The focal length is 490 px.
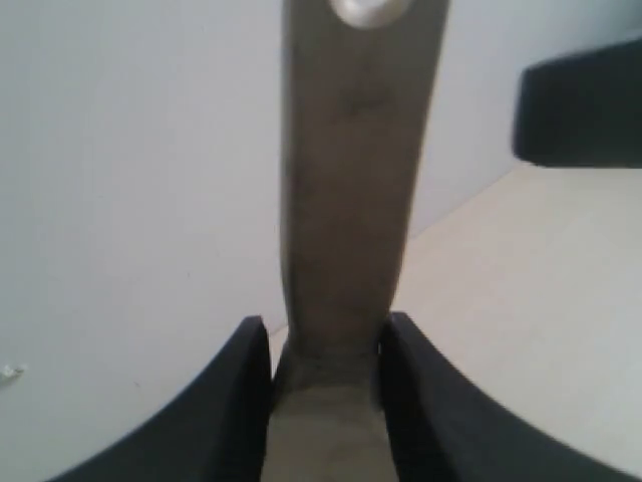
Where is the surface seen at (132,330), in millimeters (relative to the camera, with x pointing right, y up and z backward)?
(-178, -107, -475)

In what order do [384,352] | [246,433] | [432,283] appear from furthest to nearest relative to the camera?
[432,283]
[384,352]
[246,433]

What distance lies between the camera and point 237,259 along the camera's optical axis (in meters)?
0.525

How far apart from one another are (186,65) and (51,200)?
16.0 cm

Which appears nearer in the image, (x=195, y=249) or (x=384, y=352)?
(x=384, y=352)

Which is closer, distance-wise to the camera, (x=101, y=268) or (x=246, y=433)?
(x=246, y=433)

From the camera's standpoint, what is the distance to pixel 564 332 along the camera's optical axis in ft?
1.560

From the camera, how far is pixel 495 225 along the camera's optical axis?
0.680 metres

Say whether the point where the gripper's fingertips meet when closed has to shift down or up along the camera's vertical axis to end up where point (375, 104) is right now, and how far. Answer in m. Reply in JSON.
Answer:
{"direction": "up", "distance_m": 0.051}

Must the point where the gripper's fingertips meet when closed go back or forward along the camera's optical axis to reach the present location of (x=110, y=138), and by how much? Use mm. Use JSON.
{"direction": "forward", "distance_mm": 298}

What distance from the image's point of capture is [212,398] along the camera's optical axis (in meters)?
0.080

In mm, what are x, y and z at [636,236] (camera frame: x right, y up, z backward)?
(368, -20, -579)

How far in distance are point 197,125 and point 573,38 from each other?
2.141ft

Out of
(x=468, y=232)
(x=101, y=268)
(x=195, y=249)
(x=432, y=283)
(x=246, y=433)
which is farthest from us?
(x=468, y=232)

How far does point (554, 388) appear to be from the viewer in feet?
1.392

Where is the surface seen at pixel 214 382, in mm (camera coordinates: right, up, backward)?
(-18, -28, -86)

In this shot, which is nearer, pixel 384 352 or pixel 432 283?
pixel 384 352

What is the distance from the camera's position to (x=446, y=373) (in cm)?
8.6

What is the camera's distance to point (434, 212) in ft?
2.321

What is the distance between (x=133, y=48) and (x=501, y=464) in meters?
0.428

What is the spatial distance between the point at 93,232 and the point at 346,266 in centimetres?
38.5

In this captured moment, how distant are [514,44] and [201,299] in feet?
1.826

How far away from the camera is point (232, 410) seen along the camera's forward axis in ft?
0.256

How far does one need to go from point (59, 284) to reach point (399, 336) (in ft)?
1.318

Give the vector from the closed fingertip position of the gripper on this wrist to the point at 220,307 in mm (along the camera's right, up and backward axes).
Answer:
(-107, -63, -408)

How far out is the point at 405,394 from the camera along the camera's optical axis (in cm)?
8.6

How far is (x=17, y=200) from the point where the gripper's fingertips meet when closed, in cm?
36.1
